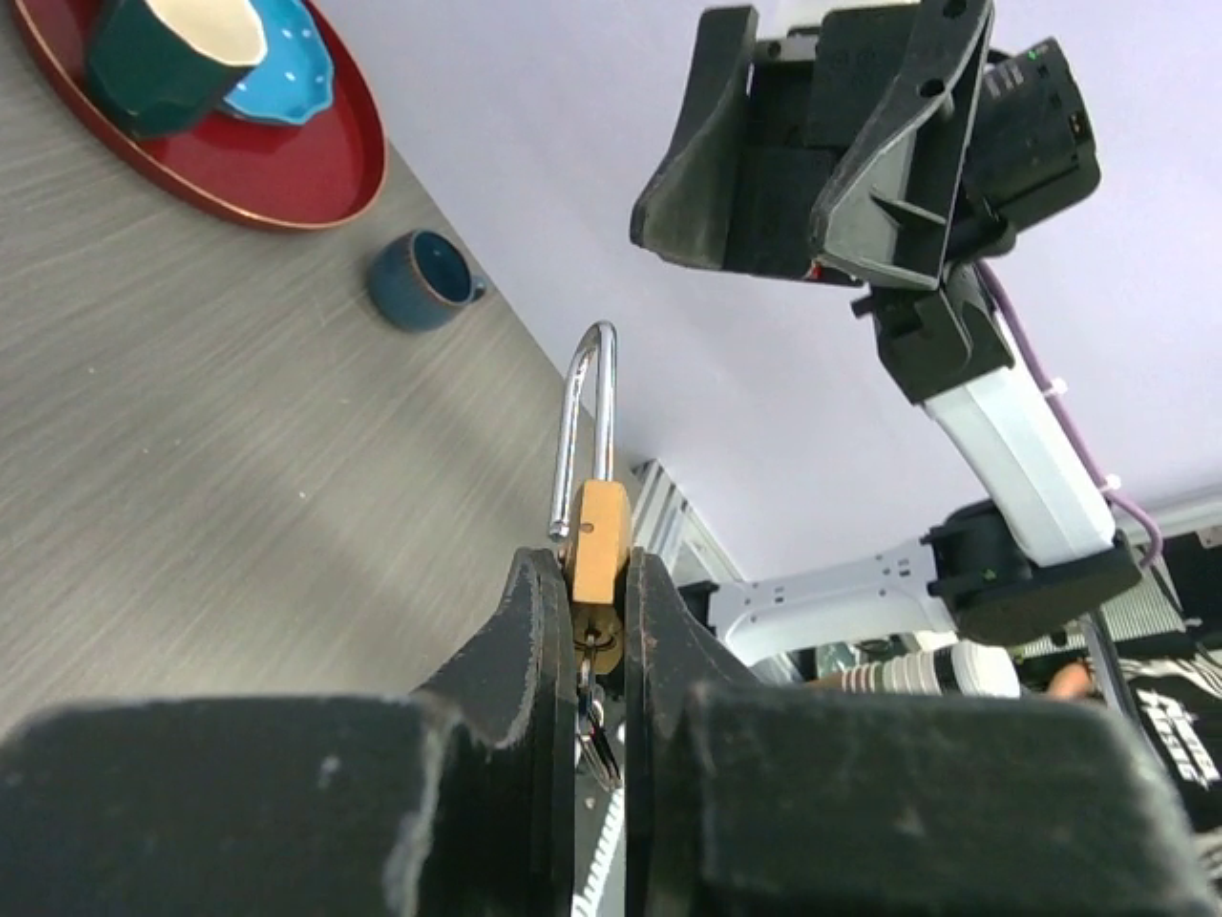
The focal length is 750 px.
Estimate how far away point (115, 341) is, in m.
0.48
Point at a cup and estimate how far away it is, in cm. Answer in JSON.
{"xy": [163, 58], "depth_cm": 46.8}
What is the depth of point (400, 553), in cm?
60.3
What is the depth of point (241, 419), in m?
0.53
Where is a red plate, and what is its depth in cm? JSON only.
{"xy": [312, 176], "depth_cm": 65.9}
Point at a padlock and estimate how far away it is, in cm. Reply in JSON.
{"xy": [592, 524], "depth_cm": 13.2}
